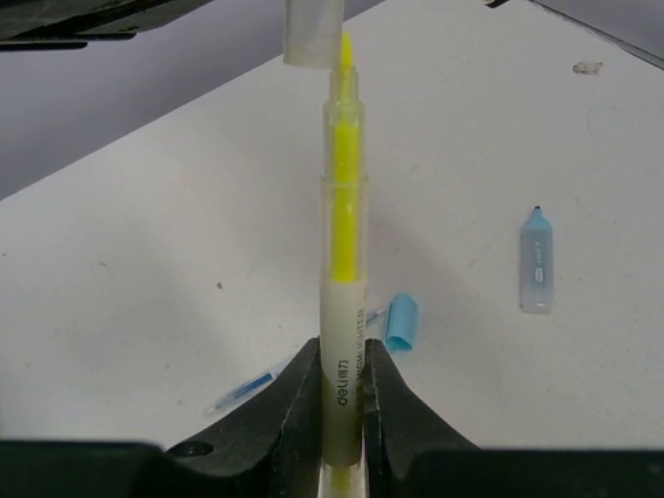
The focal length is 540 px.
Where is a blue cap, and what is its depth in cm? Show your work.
Pixel: (402, 323)
Edge pixels: (401, 293), (401, 350)
Apparent size = 350 − 293 = 57 px
Real size ≈ 4.4 cm
Depth = focal length × real size / apparent size = 540 × 4.4 / 57 = 41.7 cm
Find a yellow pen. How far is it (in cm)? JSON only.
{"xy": [344, 204], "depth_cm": 10.3}
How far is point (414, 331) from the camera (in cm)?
40.4
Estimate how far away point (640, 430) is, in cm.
35.3
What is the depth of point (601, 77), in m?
0.55
